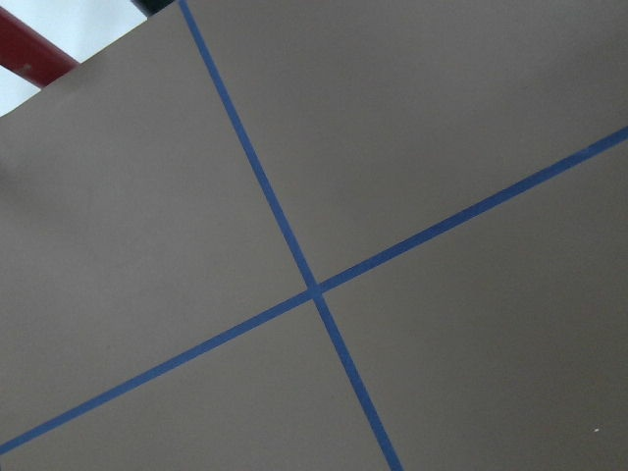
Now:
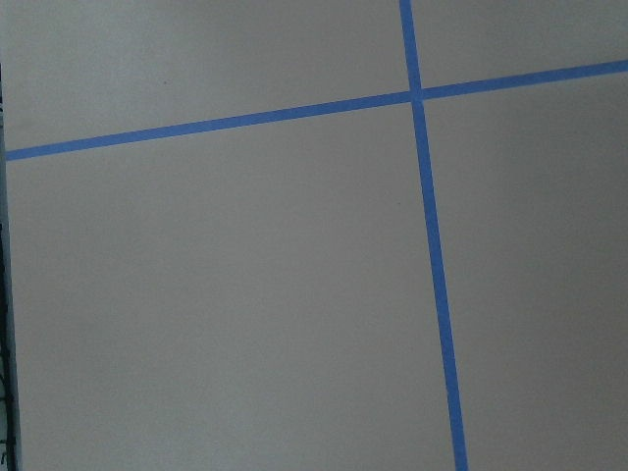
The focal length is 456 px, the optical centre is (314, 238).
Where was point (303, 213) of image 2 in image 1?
[251, 432]
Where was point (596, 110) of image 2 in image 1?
[474, 253]
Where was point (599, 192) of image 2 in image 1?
[508, 330]
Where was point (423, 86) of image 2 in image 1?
[318, 282]
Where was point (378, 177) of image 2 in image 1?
[305, 377]
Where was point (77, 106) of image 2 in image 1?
[44, 389]
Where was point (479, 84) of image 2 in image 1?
[364, 264]
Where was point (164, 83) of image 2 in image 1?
[108, 347]
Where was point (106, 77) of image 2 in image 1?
[62, 356]
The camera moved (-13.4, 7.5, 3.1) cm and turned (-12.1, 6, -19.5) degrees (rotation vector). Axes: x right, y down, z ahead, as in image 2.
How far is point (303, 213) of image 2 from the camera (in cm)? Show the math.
In image 1: (251, 432)
Lens distortion: small
With the camera's turn undone = (251, 432) rotated by (12.1, -6, 19.5) degrees = (163, 293)
Shift in x = 163 - 303 = -140 px
Pixels from centre = 163 - 314 = -151 px
Depth = (focal length * move right - pixels from centre * move ahead) / shift = (456 * (-13.4) - (-151) * 3.1) / (-140) = (-6110.4 - (-468.1)) / (-140) = -5642.3 / (-140) = 40.3 cm
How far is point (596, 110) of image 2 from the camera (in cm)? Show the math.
In image 1: (474, 253)
Lens distortion: small
With the camera's turn undone = (474, 253) rotated by (12.1, -6, 19.5) degrees = (426, 202)
Shift in x = 426 - 596 = -170 px
Pixels from centre = 426 - 314 = 112 px
Depth = (focal length * move right - pixels from centre * move ahead) / shift = (456 * (-13.4) - 112 * 3.1) / (-170) = (-6110.4 - 347.2) / (-170) = -6457.6 / (-170) = 38.0 cm
